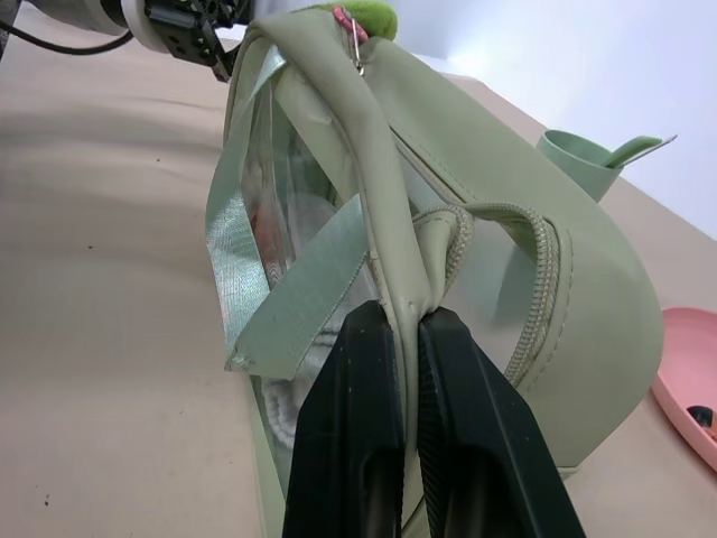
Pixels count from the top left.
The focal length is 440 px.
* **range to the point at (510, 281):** 0.107m.
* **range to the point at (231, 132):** 0.213m.
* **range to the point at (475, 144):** 0.135m.
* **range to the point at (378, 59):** 0.187m.
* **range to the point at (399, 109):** 0.159m.
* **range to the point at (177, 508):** 0.174m.
